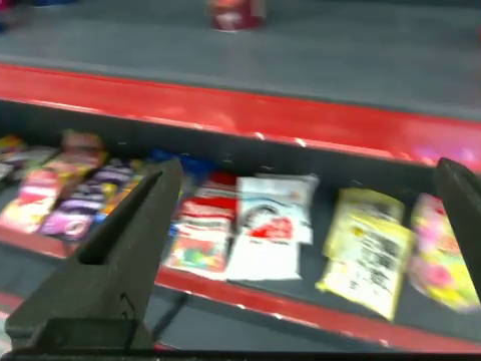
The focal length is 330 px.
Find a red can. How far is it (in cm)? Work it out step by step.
Position in the image: (229, 21)
Edge pixels: (211, 15), (264, 15)
Span in pixels = 264 - 211 = 53 px
Physical span ~ 7.1 cm
Distance = focal length * physical span / span in pixels = 330 * 7.1 / 53 = 44.2 cm
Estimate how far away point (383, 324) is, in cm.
57.5
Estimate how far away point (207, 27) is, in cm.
44.8
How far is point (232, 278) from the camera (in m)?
0.625
